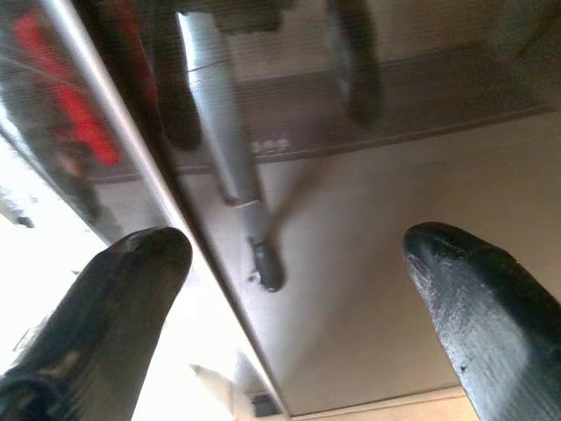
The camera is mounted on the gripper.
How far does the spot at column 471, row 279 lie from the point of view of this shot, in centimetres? 7.0 centimetres
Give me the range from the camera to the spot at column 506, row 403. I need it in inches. 2.6 inches
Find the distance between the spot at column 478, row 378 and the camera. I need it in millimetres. 72 millimetres
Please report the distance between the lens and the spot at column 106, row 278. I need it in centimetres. 6.7 centimetres
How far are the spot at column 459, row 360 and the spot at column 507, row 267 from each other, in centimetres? 2.4 centimetres
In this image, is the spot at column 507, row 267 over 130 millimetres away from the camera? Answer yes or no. no
